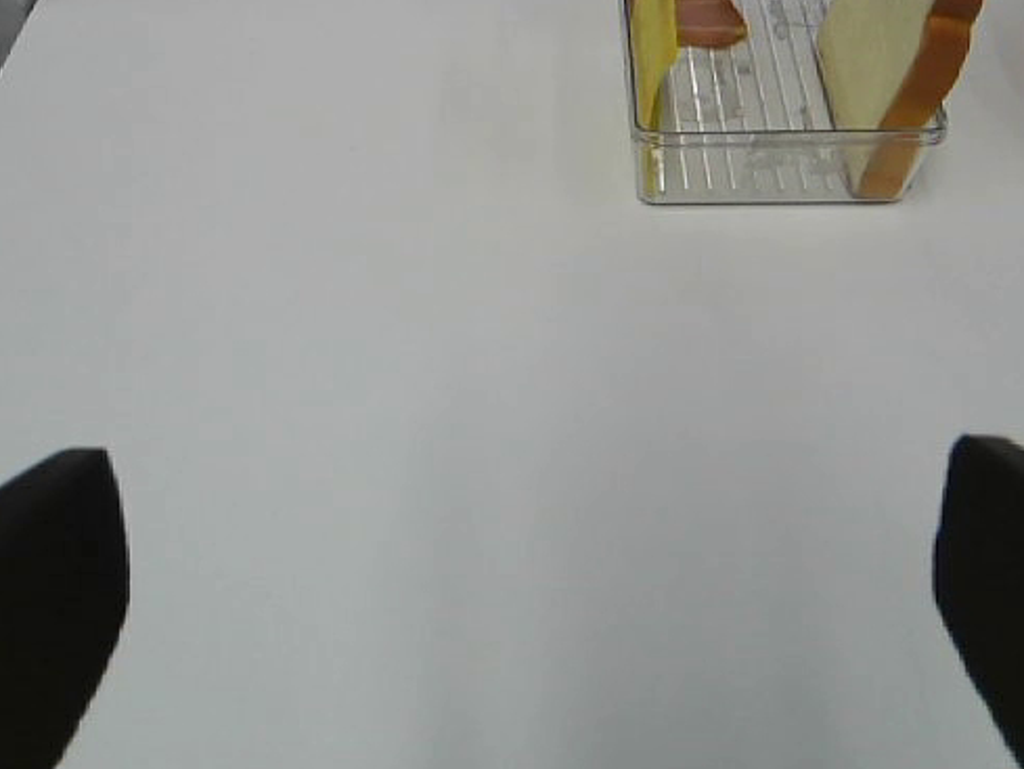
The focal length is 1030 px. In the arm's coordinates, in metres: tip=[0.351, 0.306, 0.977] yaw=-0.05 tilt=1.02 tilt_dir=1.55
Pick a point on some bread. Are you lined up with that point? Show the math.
Bread: pixel (895, 36)
Going straight down, the gripper lands: below the picture
Error right in the picture ≈ 0.151 m
Error up in the picture ≈ 0.289 m
Picture right, in the arm's axes = (cos(yaw), sin(yaw)) = (cos(-0.05), sin(-0.05)) = (0.999, -0.050)
Picture up, in the arm's axes = (-sin(yaw), cos(yaw)) = (0.050, 0.999)
Move = error right × picture right + error up × picture up = 0.151 × (0.999, -0.050) + 0.289 × (0.050, 0.999) = (0.165, 0.281) m
New position = tip + move = (0.351, 0.306) + (0.165, 0.281) = (0.516, 0.587) m
Length of the move = √(0.165² + 0.281²) = 0.326 m
Lined up (within 0.02 m)? 0.326 ≥ 0.02, so no
